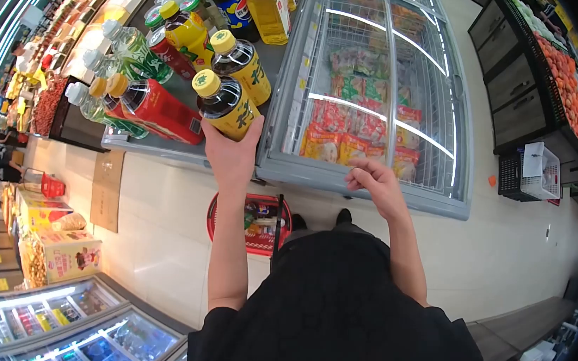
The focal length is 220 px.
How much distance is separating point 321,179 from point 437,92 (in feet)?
2.568

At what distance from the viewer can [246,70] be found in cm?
27.0

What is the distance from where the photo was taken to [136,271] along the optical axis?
5.061 ft

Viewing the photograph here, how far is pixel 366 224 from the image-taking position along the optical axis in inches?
55.17

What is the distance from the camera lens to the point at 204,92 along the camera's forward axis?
0.716 feet

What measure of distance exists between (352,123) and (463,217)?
0.745 meters

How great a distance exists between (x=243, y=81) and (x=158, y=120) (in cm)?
13.8

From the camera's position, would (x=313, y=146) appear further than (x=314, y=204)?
No

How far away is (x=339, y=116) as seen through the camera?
1.115 meters

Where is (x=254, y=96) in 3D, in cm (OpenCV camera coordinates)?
(-5.5, -13.9, 33.8)

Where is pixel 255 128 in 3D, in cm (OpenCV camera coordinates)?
(-5.0, -7.8, 31.5)

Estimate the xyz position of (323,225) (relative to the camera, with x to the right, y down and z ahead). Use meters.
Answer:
(0.230, 0.300, 1.428)

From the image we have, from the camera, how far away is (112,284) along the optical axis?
143.9 cm

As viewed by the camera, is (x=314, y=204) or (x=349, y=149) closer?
(x=349, y=149)

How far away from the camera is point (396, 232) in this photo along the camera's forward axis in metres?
0.356

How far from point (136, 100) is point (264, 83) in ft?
0.667

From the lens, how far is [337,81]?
125.1 centimetres

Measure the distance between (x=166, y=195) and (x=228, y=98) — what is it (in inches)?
70.22

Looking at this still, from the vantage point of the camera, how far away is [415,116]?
1037 millimetres

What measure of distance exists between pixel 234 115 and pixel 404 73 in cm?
149.7
